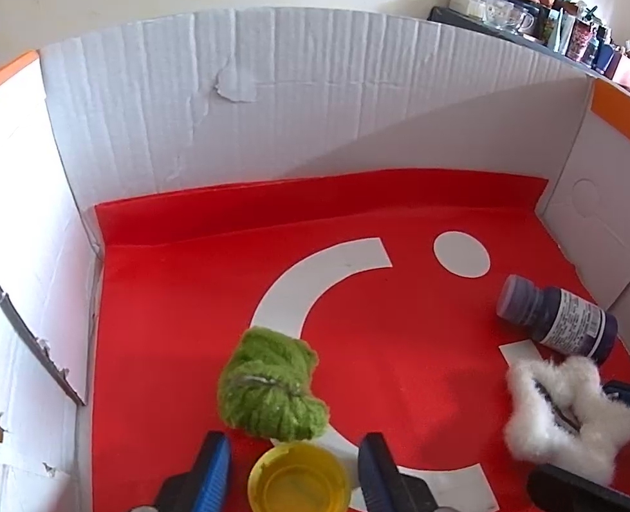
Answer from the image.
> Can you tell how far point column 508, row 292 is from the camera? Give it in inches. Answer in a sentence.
The z-distance from the camera to point column 508, row 292 is 6.2 inches.
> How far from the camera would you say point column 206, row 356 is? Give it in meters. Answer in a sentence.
Along the camera's viewing axis, point column 206, row 356 is 0.141 meters out.
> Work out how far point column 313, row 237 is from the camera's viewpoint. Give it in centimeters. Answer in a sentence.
The distance from the camera to point column 313, row 237 is 19.4 centimeters.
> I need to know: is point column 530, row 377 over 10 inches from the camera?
No.
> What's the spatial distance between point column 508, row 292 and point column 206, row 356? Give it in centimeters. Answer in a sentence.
The real-world distance between point column 508, row 292 and point column 206, row 356 is approximately 12.8 centimeters.
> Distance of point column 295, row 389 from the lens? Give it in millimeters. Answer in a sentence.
Along the camera's viewing axis, point column 295, row 389 is 111 millimeters out.
